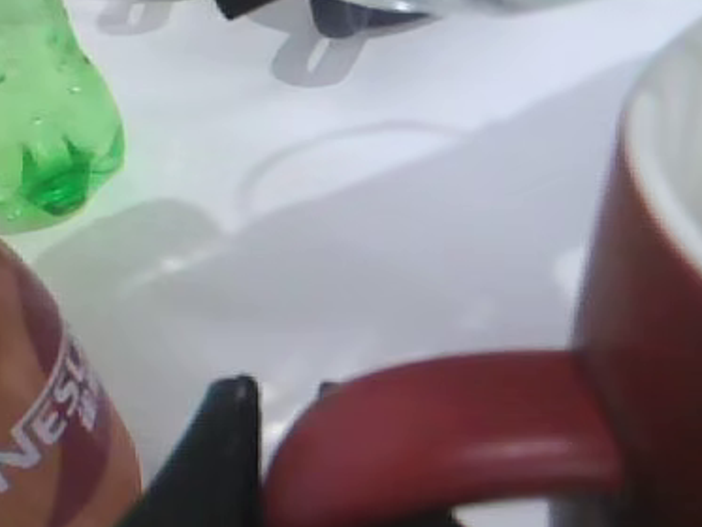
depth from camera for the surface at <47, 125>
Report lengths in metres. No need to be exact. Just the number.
0.31
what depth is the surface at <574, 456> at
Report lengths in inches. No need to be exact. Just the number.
3
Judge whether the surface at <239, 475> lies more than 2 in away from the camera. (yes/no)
Yes.
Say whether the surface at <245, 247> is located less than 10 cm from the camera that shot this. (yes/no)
No.
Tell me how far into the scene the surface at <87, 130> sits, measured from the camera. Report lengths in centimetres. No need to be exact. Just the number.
32
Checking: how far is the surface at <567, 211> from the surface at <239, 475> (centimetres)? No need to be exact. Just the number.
21
